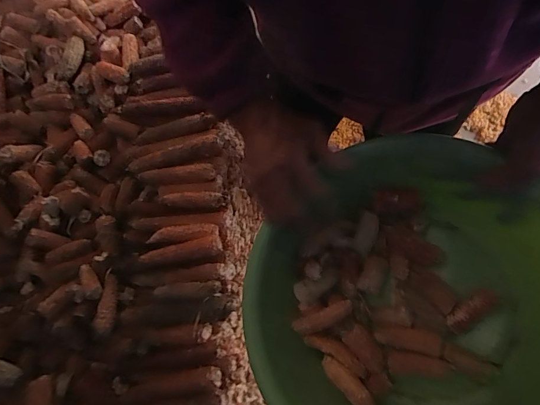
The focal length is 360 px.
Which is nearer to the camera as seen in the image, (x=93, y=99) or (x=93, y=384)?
(x=93, y=384)

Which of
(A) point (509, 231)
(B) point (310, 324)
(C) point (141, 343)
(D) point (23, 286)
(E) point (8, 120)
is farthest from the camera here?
(E) point (8, 120)

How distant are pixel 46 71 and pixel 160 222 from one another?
0.422 meters

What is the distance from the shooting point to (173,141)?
0.630 m

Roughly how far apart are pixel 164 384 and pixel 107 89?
539 mm

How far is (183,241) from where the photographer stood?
22.39 inches

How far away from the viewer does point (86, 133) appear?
669 mm

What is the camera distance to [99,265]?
579 millimetres

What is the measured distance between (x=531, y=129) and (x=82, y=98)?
74.5 cm

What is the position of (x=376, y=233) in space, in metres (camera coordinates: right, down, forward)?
(0.138, 0.040, 0.466)

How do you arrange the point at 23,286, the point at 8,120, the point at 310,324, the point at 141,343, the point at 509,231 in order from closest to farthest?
the point at 509,231, the point at 310,324, the point at 141,343, the point at 23,286, the point at 8,120

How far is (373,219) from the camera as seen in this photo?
17.97 inches

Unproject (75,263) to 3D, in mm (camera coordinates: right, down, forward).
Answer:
(-307, 96, 589)

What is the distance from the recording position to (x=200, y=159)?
60.6 cm

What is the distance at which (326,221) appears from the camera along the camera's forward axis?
0.468 meters

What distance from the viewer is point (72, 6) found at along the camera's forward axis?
74.2 cm

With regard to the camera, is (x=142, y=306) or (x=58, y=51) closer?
(x=142, y=306)

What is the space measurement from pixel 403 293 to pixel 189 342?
31.2cm

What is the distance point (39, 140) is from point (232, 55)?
1.745 ft

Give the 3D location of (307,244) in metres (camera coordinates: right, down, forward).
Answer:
(0.049, 0.053, 0.469)

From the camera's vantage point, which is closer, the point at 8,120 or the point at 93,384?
the point at 93,384

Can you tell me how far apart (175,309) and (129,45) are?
0.520m

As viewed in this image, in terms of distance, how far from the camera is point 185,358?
53.6 centimetres
